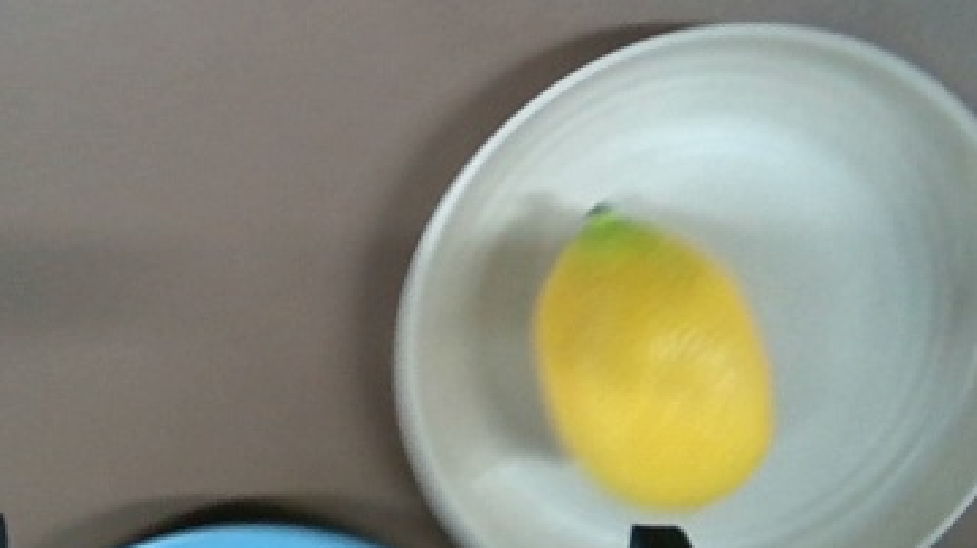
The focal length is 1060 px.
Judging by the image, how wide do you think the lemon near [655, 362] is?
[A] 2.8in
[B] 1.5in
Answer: [A] 2.8in
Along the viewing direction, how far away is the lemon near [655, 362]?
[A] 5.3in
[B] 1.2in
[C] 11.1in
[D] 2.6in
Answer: [C] 11.1in
